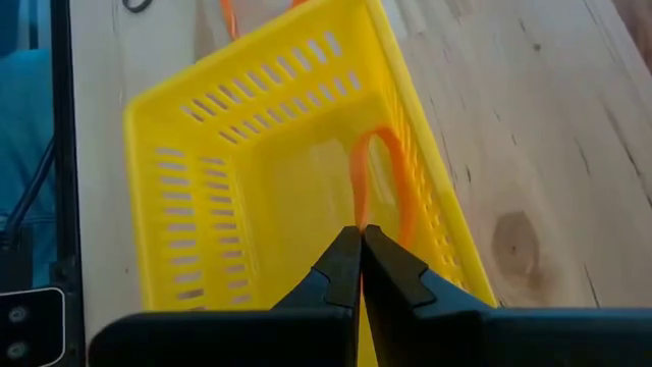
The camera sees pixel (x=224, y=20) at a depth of 7.9 in.
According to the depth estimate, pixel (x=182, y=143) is 6.0 in from the camera.
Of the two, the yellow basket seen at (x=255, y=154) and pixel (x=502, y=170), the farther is the yellow basket seen at (x=255, y=154).
